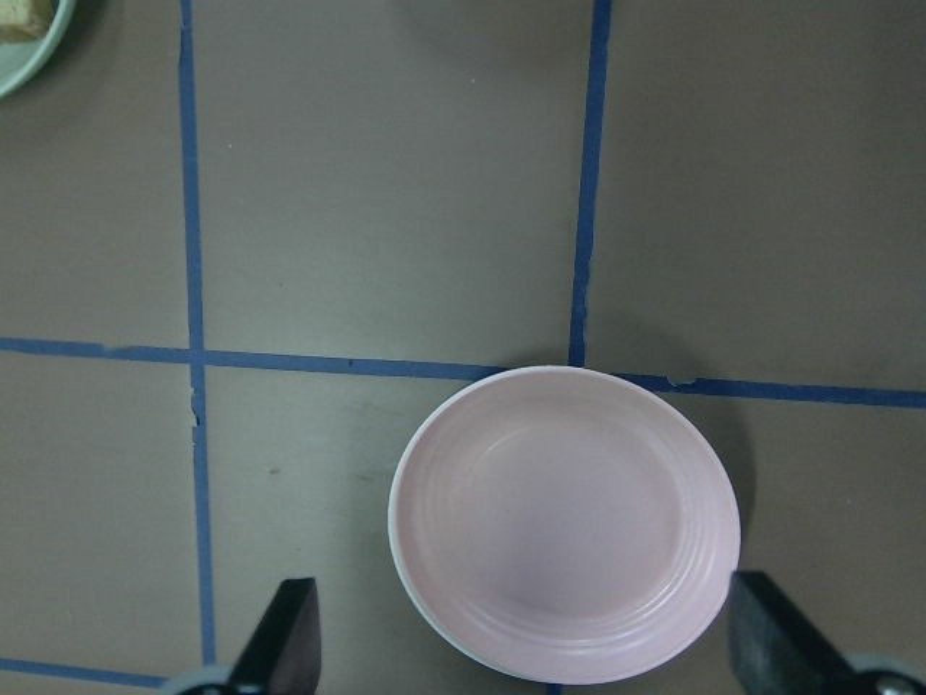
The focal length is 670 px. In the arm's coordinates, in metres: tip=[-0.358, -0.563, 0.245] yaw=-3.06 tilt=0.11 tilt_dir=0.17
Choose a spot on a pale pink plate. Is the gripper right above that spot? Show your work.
Pale pink plate: pixel (565, 520)
Going straight down, the gripper lands at: (533, 396)
Offset right in the image ≈ 0.018 m
Offset up in the image ≈ -0.082 m
Image right, in the arm's axes = (cos(yaw), sin(yaw)) = (cos(-3.06), sin(-3.06)) = (-0.997, -0.082)
Image up, in the arm's axes = (-sin(yaw), cos(yaw)) = (0.082, -0.997)
Move = offset right × image right + offset up × image up = 0.018 × (-0.997, -0.082) + (-0.082) × (0.082, -0.997) = (-0.025, 0.080) m
New position = tip + move = (-0.358, -0.563) + (-0.025, 0.080) = (-0.383, -0.483) m
Distance to move = √((-0.025)² + 0.080²) = 0.084 m
Lined up (within 0.02 m)? 0.084 ≥ 0.02, so no
